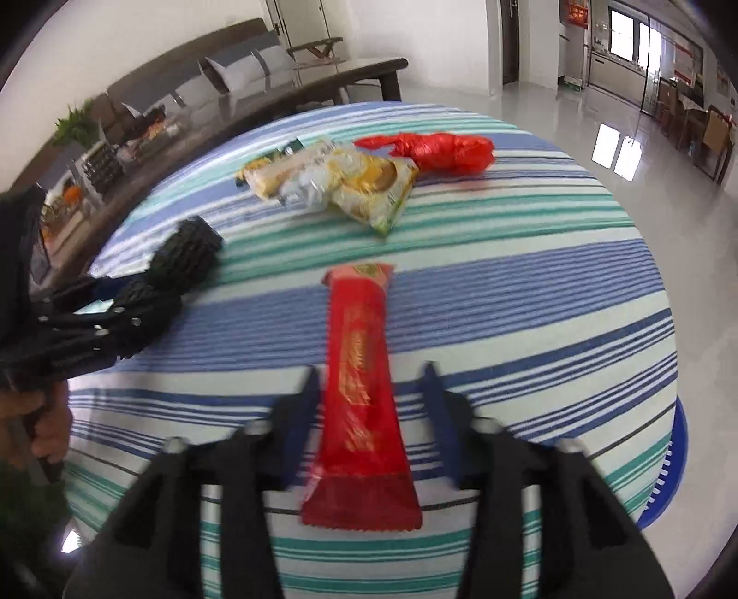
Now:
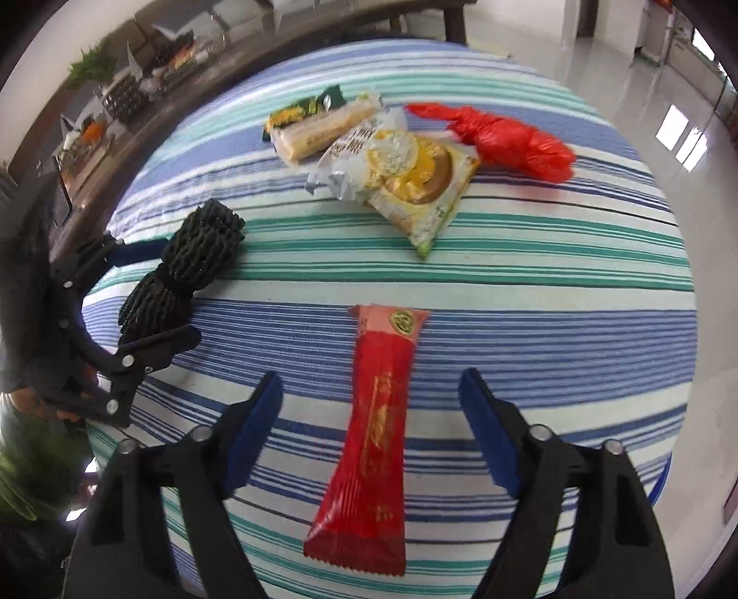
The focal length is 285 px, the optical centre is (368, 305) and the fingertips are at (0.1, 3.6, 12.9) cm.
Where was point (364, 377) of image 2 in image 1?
[338, 316]
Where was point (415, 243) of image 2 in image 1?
[375, 225]
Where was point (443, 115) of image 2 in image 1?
[383, 142]
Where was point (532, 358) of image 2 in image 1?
[499, 291]
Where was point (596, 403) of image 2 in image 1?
[576, 318]
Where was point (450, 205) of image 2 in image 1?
[399, 198]
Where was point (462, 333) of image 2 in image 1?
[429, 285]
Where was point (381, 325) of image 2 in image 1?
[348, 274]
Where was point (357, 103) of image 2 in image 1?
[314, 145]
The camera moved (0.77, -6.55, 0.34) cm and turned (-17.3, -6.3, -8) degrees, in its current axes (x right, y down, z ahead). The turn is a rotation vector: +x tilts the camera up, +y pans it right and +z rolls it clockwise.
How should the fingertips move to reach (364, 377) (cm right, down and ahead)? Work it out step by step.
Match in image 1: (338, 316)
Lens distortion: small
With the camera's turn undone = (338, 316) rotated by (17.3, 6.3, 8) degrees = (374, 226)
Parallax in y = 226 − 377 = -151 px
Pixels from centre = 226 − 305 = -79 px
Depth = (focal length × move down − pixels from centre × move ahead) ÷ parallax = (285 × (-6.55) − (-79) × 0.34) ÷ (-151) = (-1866.75 − (-26.86)) ÷ (-151) = -1839.89 ÷ (-151) = 12.2 cm
Right of the camera = (x − centre x) × depth ÷ focal length = (364 − 368) × 12.2 ÷ 285 = -0.2 cm
Down from the camera = (y − centre y) × depth ÷ focal length = (377 − 305) × 12.2 ÷ 285 = 3.1 cm
Offset = (right, down, depth) − fingertips = (-0.2, 3.1, 12.2) − (0.1, 3.6, 12.9) = (-0.3, -0.5, -0.7) cm
Between the fingers? yes
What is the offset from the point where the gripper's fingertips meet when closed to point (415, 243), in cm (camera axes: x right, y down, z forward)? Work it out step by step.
Match in image 1: (375, 225)
Lens distortion: small
With the camera's turn undone = (375, 225) rotated by (17.3, 6.3, 8) degrees = (430, 123)
Parallax in y = 123 − 243 = -120 px
Pixels from centre = 123 − 305 = -182 px
Depth = (focal length × move down − pixels from centre × move ahead) ÷ parallax = (285 × (-6.55) − (-182) × 0.34) ÷ (-120) = (-1866.75 − (-61.88)) ÷ (-120) = -1804.87 ÷ (-120) = 15.0 cm
Right of the camera ≈ 2.6 cm
Down from the camera ≈ -3.4 cm
Offset = (right, down, depth) − fingertips = (2.6, -3.4, 15.0) − (0.1, 3.6, 12.9) = (2.5, -7.0, 2.1) cm
Between the fingers? no
